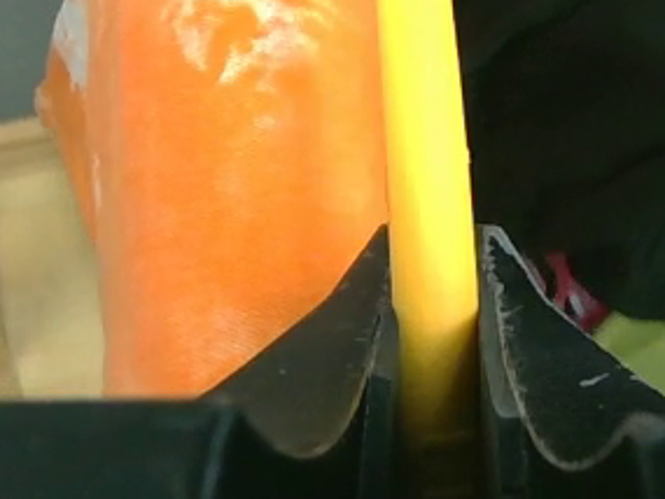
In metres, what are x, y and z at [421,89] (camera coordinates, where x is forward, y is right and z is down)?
(0.107, 0.011, -0.019)

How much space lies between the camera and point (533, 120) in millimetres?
314

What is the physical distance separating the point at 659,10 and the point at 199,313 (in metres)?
0.175

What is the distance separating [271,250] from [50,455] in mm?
140

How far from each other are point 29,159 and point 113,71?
460 millimetres

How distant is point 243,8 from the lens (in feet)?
0.613

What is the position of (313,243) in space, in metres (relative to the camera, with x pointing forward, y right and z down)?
(0.175, -0.003, -0.001)

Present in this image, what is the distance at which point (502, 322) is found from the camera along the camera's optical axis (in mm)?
100

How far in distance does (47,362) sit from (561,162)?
39.4cm

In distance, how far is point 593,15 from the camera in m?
0.279

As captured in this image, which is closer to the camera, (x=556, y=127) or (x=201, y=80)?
(x=201, y=80)

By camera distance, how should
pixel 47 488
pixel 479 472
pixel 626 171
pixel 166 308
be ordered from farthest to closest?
pixel 626 171, pixel 166 308, pixel 479 472, pixel 47 488

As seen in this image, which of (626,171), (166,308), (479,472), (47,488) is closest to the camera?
(47,488)

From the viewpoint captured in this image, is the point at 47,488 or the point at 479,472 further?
the point at 479,472

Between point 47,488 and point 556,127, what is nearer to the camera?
point 47,488

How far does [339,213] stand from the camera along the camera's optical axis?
0.177 m

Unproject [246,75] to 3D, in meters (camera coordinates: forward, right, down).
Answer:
(0.183, -0.017, -0.035)

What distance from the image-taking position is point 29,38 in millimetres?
682

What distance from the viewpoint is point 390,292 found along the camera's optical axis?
110 mm

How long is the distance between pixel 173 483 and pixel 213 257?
139 millimetres

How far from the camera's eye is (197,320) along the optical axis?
0.573 feet

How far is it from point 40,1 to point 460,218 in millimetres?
662

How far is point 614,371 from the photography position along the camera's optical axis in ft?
0.281
